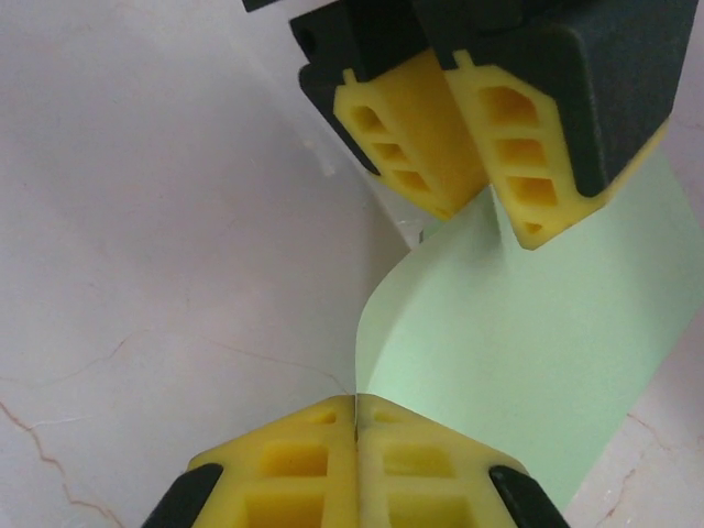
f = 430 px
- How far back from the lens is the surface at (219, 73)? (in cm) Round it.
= 17
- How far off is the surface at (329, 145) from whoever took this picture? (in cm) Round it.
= 17
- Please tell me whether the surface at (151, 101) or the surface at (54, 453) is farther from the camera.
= surface at (151, 101)
